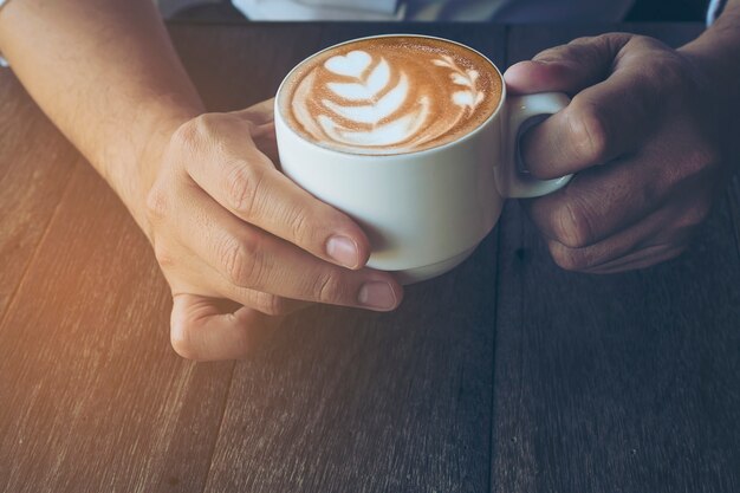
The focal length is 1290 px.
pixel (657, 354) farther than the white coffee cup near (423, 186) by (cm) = 7.5
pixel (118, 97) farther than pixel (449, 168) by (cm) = 19.1
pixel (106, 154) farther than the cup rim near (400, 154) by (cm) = 18.4
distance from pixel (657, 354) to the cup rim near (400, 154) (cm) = 16.6
